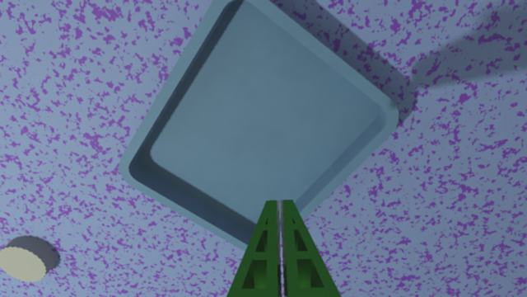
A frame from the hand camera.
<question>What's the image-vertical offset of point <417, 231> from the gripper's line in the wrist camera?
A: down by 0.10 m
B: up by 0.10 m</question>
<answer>A: down by 0.10 m</answer>
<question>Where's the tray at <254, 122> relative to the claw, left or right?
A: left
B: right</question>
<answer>A: left</answer>
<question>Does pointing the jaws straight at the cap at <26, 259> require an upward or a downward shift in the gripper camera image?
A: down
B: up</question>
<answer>A: down</answer>
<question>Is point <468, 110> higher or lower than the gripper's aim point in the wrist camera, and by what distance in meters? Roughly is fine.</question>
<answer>Up by 0.01 m.</answer>
